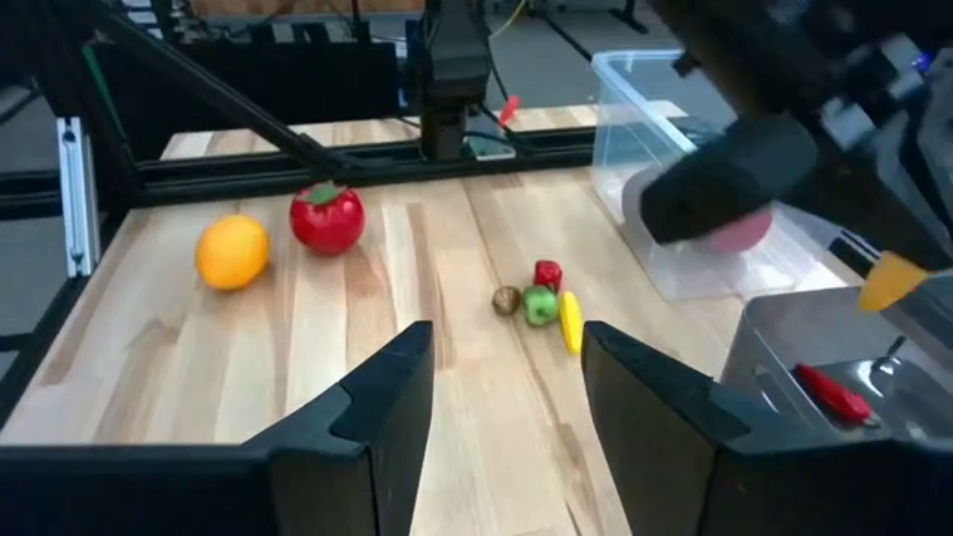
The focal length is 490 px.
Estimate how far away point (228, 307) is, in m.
0.42
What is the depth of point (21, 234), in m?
0.50
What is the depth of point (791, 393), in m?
0.28
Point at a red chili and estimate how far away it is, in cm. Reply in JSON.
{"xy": [845, 402], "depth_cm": 34.0}
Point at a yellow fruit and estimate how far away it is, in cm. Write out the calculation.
Position in the image: (233, 240)
Opposite edges: (232, 215), (232, 289)
Span in the image = 289 - 215 = 74 px
Physical span ≈ 6.7 cm
Depth = focal length · physical span / span in the image = 490 · 6.7 / 74 = 44.4 cm
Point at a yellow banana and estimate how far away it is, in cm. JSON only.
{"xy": [571, 314], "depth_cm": 40.2}
